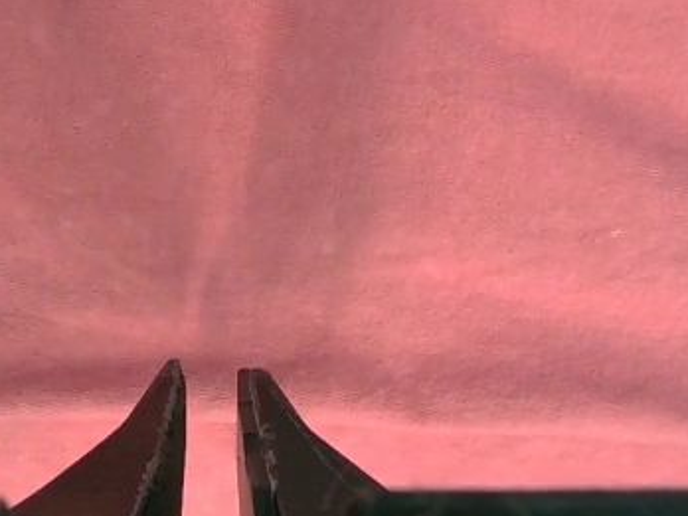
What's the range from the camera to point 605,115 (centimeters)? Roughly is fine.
I'd estimate 16 centimeters.

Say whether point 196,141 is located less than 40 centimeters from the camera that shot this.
Yep.

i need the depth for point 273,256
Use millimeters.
The depth is 161 millimeters.

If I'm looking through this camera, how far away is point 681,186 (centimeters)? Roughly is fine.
Approximately 17 centimeters.

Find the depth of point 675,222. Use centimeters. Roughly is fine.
I'd estimate 17 centimeters.

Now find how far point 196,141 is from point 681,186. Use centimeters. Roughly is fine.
About 10 centimeters apart.

